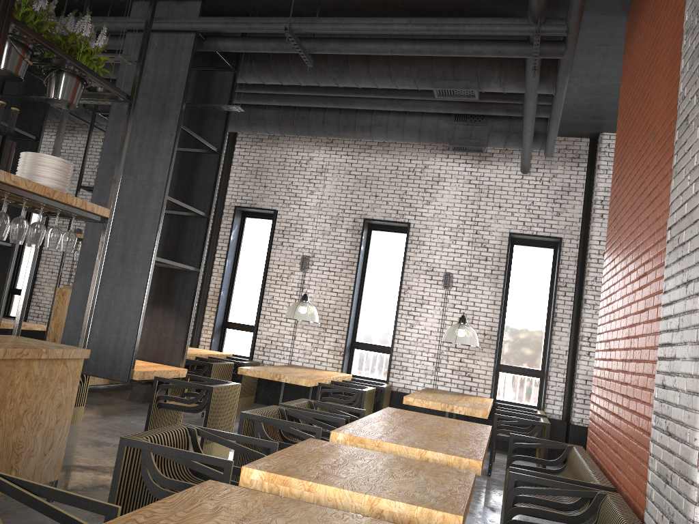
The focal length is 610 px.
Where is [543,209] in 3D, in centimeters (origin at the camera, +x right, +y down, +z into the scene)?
(307, -64, 959)

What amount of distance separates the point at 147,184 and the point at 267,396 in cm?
522

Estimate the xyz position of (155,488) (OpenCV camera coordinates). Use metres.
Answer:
(-1.00, 1.24, 3.14)

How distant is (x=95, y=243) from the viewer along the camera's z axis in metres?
6.11

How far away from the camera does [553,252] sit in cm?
970

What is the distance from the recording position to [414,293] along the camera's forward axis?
9.90 meters

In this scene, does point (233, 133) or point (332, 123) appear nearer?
point (332, 123)

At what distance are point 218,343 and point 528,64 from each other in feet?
23.8

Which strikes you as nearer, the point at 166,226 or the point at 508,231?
the point at 166,226

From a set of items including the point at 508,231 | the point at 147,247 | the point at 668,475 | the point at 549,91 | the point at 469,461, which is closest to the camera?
the point at 668,475

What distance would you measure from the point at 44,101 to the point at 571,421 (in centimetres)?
833

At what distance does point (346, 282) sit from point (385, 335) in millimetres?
1112

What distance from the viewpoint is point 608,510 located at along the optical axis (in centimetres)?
332

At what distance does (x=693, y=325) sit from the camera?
2572 mm

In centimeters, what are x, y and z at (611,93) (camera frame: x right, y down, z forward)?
(343, -205, 792)

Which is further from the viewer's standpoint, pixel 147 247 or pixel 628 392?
pixel 147 247

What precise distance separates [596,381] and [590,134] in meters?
5.23

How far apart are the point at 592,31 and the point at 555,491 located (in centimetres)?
498

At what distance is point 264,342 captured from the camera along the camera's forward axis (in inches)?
410

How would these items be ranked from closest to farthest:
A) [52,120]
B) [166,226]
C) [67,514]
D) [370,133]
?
[67,514] → [166,226] → [370,133] → [52,120]

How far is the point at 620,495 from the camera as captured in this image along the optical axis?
3553mm

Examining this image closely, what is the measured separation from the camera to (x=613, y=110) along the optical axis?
8.43m

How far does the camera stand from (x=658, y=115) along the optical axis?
4.01 metres
